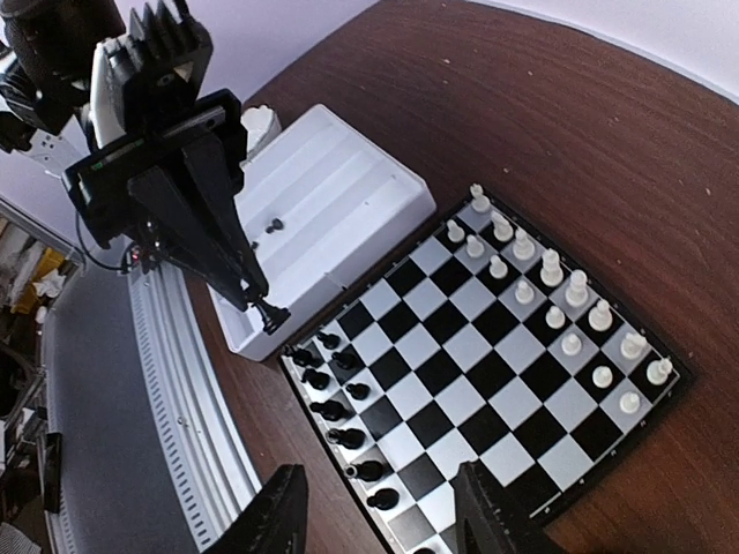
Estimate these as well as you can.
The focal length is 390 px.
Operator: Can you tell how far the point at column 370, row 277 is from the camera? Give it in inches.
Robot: The camera is 15.6 inches from the point at column 370, row 277.
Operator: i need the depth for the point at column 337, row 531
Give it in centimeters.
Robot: I'd say 30.3 centimeters.
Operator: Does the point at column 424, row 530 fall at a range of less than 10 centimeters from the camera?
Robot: No.
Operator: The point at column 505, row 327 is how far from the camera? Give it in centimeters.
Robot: It's roughly 31.3 centimeters from the lens.
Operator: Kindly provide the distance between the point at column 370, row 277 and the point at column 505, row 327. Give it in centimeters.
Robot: It comes to 14.7 centimeters.
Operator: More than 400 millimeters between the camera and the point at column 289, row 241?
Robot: Yes.
